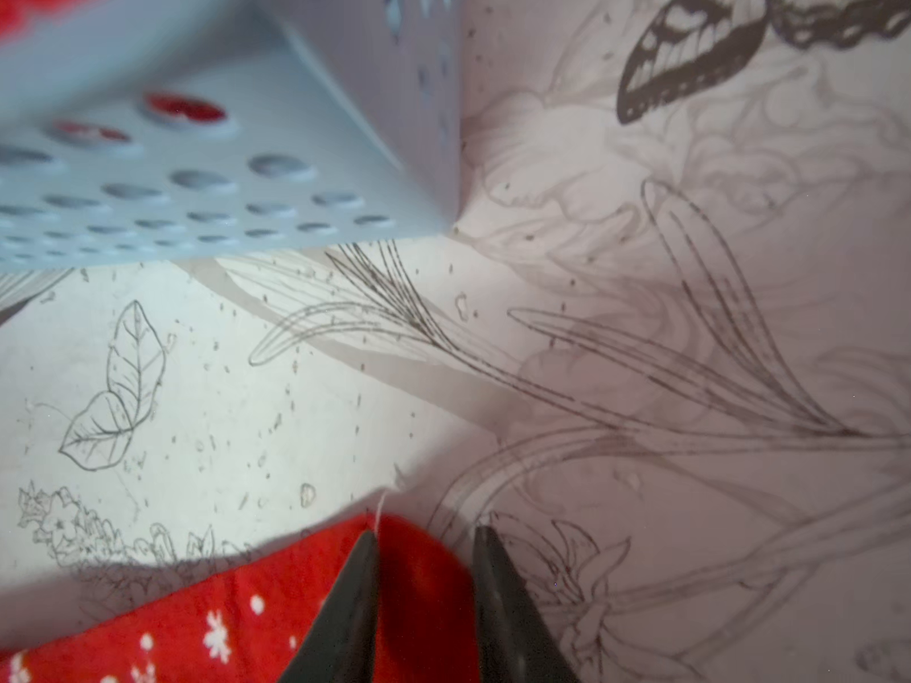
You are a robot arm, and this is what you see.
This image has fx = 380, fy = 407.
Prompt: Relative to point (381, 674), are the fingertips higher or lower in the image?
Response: higher

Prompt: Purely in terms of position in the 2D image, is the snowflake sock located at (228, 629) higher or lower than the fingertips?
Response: lower

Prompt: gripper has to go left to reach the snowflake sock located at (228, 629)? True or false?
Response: true

